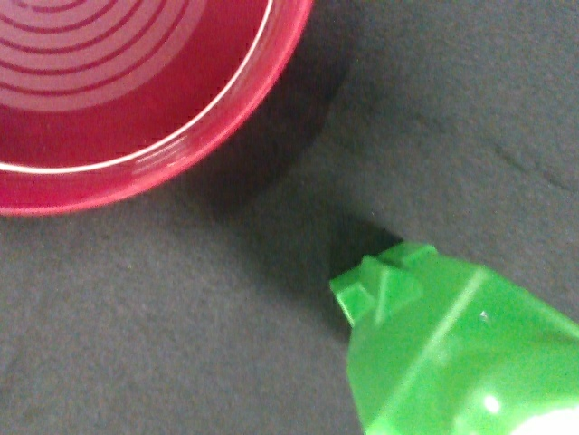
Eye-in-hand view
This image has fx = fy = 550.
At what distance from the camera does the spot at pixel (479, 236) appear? about 0.189 m
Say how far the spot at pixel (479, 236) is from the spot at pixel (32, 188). about 0.149 m
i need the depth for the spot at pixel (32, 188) about 0.179 m
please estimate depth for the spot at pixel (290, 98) about 0.190 m
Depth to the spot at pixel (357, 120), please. about 0.190 m
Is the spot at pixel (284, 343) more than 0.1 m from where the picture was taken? yes
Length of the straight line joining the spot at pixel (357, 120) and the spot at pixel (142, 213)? about 0.081 m
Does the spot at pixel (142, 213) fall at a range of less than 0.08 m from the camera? no
